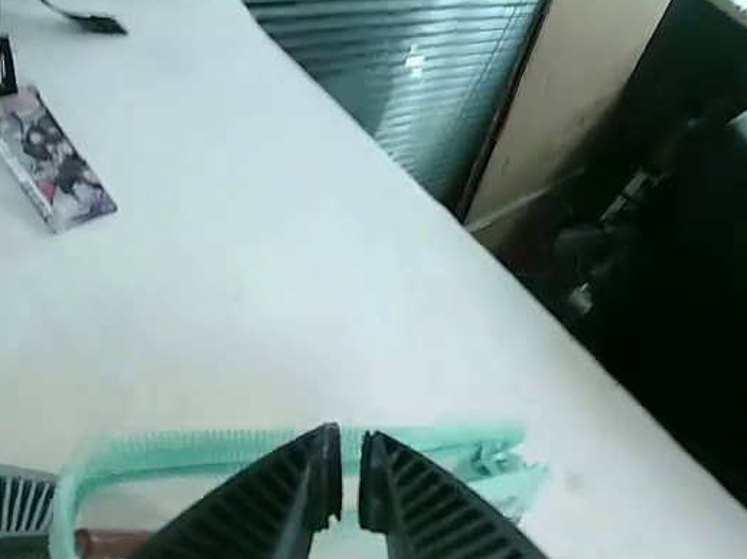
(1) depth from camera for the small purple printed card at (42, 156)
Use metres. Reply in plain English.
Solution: In this image, the depth of the small purple printed card at (42, 156) is roughly 0.423 metres.
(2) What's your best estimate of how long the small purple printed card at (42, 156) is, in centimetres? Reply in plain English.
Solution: Physically, the small purple printed card at (42, 156) is about 9.2 centimetres in length.
